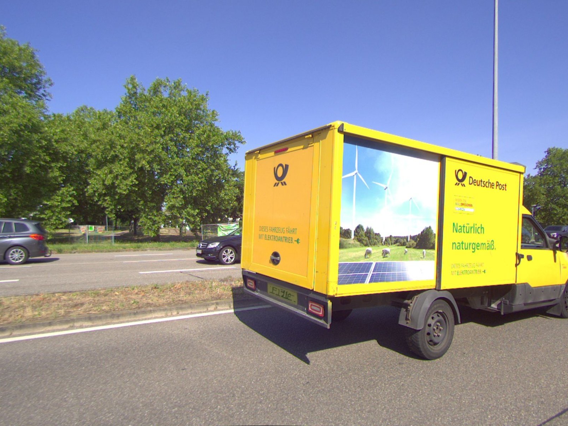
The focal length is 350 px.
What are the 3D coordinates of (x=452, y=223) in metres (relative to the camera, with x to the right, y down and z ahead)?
(1.91, 0.11, 4.06)

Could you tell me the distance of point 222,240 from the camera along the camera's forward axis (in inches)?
105

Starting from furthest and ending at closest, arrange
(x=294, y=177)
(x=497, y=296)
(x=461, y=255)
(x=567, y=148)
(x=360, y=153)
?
(x=567, y=148) → (x=497, y=296) → (x=461, y=255) → (x=360, y=153) → (x=294, y=177)

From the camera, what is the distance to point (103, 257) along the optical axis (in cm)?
1355

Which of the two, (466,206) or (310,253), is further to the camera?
(466,206)

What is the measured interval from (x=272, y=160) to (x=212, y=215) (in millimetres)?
638

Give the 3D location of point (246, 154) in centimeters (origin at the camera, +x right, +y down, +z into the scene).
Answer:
(-28, -42, 261)

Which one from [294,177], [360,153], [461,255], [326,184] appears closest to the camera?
[294,177]

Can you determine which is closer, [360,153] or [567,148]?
[360,153]

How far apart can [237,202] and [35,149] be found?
27888 millimetres

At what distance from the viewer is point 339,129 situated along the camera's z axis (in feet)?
9.98

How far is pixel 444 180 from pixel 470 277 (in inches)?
46.7

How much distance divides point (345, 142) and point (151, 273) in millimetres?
7087

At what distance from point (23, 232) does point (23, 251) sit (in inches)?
25.7

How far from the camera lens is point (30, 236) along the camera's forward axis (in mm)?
12054

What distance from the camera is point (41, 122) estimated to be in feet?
86.1

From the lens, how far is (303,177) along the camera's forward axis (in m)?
2.93

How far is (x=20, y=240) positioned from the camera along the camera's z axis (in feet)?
39.1

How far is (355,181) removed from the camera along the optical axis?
3252 mm

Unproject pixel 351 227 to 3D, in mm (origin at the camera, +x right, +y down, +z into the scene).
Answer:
(618, 125, 3226)

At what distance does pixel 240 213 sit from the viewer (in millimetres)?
2578

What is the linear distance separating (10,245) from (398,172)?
13.6m

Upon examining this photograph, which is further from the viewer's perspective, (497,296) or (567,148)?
(567,148)
